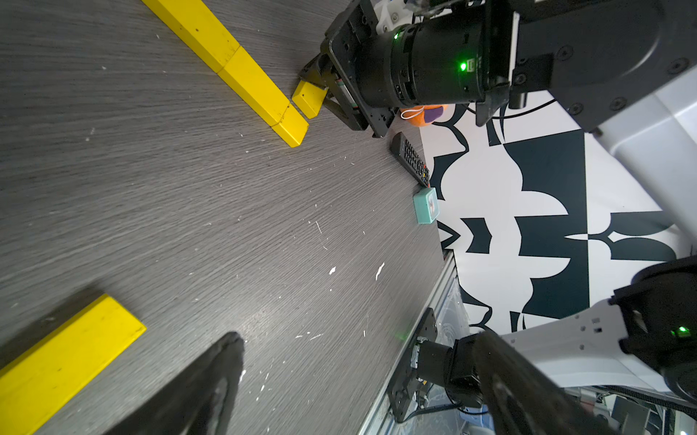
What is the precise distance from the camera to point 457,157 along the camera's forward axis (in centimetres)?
60.3

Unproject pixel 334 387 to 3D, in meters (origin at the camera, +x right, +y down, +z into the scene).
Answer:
(-0.025, 0.208, 0.303)

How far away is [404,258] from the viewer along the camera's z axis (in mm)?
472

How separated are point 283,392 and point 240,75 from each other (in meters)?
0.287

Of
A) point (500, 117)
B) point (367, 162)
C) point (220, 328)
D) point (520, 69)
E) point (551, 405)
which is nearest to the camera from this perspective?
point (551, 405)

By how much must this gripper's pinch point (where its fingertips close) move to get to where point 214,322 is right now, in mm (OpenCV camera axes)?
(-115, 36, 104)

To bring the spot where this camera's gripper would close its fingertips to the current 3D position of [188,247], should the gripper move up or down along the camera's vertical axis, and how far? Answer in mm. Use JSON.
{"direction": "up", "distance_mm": 23}

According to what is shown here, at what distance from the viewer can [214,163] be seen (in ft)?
0.678

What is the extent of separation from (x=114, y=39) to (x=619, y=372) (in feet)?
1.604

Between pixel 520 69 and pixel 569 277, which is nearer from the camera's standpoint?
pixel 520 69

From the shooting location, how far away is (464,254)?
0.679 meters

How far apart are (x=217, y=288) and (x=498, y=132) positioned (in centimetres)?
59.0

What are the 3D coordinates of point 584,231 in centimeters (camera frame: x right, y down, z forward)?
(48.3, 4.4, 51.2)

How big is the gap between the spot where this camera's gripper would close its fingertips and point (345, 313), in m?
0.247

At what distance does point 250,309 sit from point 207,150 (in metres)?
0.137

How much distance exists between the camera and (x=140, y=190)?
167mm

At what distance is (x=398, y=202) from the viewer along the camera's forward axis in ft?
1.541

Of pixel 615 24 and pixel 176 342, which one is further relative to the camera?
pixel 176 342

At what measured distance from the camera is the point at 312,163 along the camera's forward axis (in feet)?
0.973

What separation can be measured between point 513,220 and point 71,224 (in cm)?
70.0

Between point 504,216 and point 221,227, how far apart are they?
0.610 metres

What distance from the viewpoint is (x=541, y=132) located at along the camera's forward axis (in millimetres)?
497

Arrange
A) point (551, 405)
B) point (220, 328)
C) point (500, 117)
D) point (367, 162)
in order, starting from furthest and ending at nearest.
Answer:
point (500, 117), point (367, 162), point (220, 328), point (551, 405)

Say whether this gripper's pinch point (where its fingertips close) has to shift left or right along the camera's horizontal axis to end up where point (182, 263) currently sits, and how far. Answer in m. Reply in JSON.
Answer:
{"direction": "left", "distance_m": 0.130}

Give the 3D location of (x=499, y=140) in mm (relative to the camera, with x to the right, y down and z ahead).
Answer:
(321, -144, 542)

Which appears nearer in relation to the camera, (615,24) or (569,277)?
(615,24)

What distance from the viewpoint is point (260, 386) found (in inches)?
8.92
